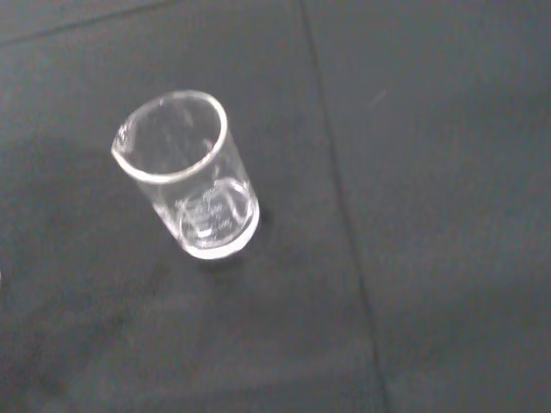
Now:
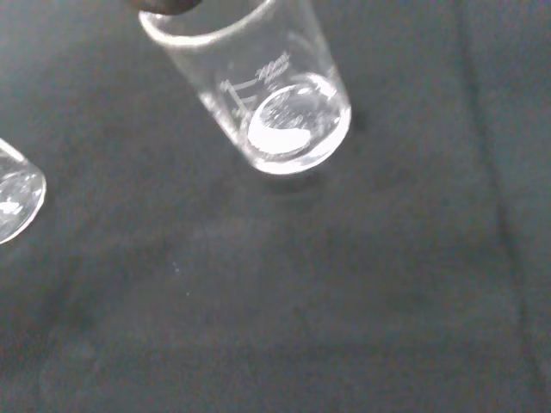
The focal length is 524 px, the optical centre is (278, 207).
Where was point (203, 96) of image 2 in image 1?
[157, 207]
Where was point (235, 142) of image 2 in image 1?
[175, 235]
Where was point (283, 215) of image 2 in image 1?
[213, 291]
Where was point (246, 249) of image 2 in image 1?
[186, 319]
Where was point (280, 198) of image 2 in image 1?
[209, 277]
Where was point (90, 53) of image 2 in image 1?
[28, 150]
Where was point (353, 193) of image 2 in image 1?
[264, 272]
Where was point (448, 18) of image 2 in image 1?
[323, 140]
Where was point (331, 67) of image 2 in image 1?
[245, 185]
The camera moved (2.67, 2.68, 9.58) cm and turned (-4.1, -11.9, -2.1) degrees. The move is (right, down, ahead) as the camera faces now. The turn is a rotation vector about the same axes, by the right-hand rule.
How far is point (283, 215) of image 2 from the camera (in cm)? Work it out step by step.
Match in image 1: (213, 291)
Lens distortion: small
Without the rotation = (213, 291) rotated by (4.1, 11.9, 2.1) degrees = (320, 252)
Parallax in x = 320 - 283 = 37 px
Pixels from centre = 320 - 278 = 42 px
Depth = (focal length * move right - pixels from centre * move ahead) / parallax = (524 * 2.67 - 42 * 9.58) / 37 = (1399.08 - 402.36) / 37 = 996.72 / 37 = 26.9 cm
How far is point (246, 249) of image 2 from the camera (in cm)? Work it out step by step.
Match in image 1: (186, 319)
Lens distortion: small
Without the rotation = (186, 319) rotated by (4.1, 11.9, 2.1) degrees = (293, 277)
Parallax in x = 293 - 246 = 47 px
Pixels from centre = 293 - 278 = 15 px
Depth = (focal length * move right - pixels from centre * move ahead) / parallax = (524 * 2.67 - 15 * 9.58) / 47 = (1399.08 - 143.7) / 47 = 1255.38 / 47 = 26.7 cm
